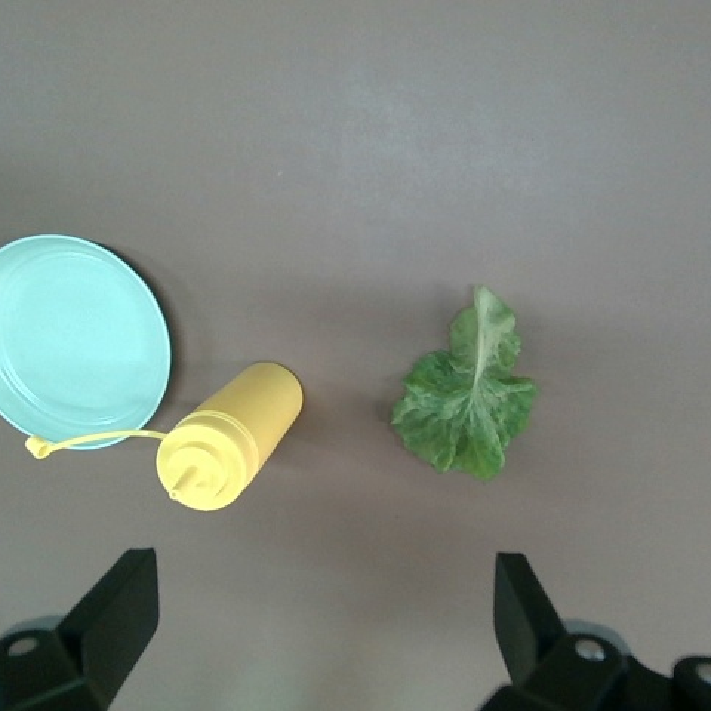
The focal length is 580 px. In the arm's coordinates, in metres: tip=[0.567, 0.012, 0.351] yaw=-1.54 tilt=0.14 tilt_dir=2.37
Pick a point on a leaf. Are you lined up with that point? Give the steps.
Leaf: at (459, 414)
Going straight down, the gripper lands at: (393, 339)
Offset right in the image ≈ 0.058 m
Offset up in the image ≈ -0.063 m
Image right, in the arm's axes = (cos(yaw), sin(yaw)) = (cos(-1.54), sin(-1.54)) = (0.031, -1.000)
Image up, in the arm's axes = (-sin(yaw), cos(yaw)) = (1.000, 0.031)
Move = offset right * image right + offset up * image up = 0.058 * (0.031, -1.000) + (-0.063) * (1.000, 0.031) = (-0.061, -0.060) m
Goal = tip + move = (0.567, 0.012) + (-0.061, -0.060) = (0.506, -0.048) m
Length of the move = sqrt((-0.061)^2 + (-0.060)^2) = 0.086 m
Lined up (within 0.02 m)? 0.086 >= 0.02, so no
